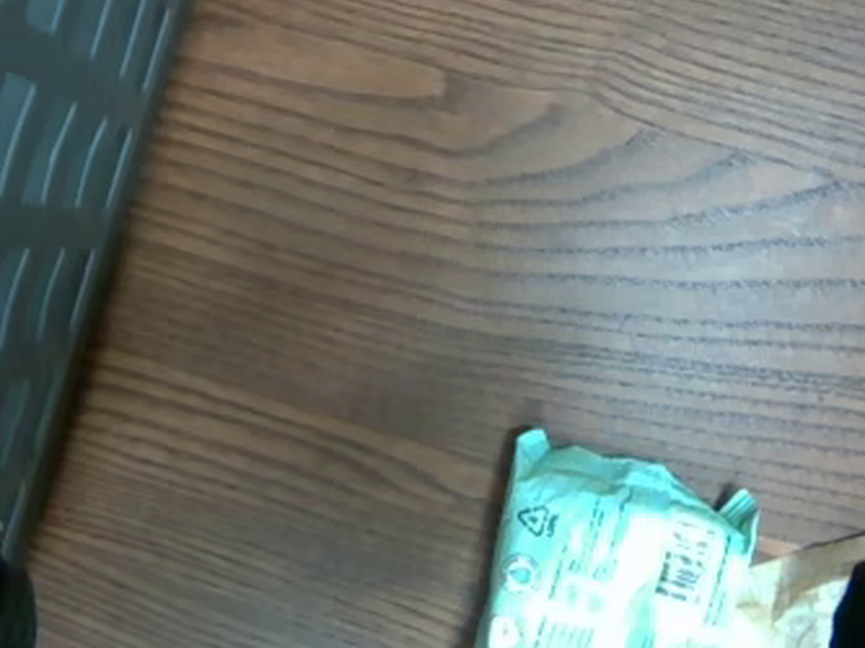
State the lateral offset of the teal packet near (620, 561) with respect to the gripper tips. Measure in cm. Right by 6 cm.
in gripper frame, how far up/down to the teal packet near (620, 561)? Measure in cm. Down by 11 cm.
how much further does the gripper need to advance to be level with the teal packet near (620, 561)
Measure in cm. 13 cm.
